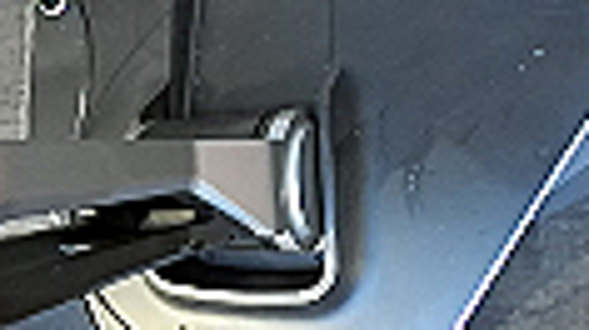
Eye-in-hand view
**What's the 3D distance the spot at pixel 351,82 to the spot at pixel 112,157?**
26.1 cm.

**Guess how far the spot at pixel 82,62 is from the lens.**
56.7 cm.

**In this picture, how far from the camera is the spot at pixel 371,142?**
41.2 cm.

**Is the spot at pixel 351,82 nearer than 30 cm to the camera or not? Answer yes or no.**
No.

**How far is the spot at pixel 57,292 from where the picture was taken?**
20.9 cm.

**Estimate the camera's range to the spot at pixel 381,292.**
39.9 cm.

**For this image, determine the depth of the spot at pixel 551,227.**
60.6 cm.

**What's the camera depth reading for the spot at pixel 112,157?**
22.4 cm.

